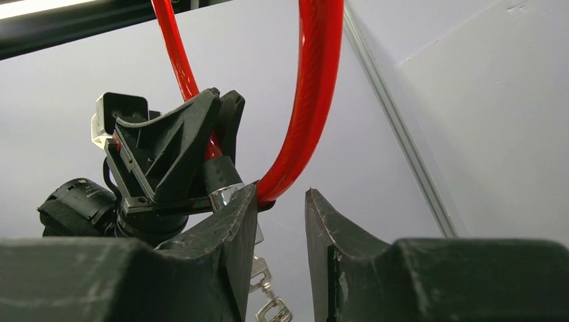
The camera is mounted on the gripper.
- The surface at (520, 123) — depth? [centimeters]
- Its depth is about 57.3 cm.
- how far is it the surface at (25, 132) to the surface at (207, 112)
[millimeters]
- It's about 610 mm.
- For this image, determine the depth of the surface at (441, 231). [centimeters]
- Somewhere near 84.4 cm.
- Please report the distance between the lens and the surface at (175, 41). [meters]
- The depth is 0.205 m.
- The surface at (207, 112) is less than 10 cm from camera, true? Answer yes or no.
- no
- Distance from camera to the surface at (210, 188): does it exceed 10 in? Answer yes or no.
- no
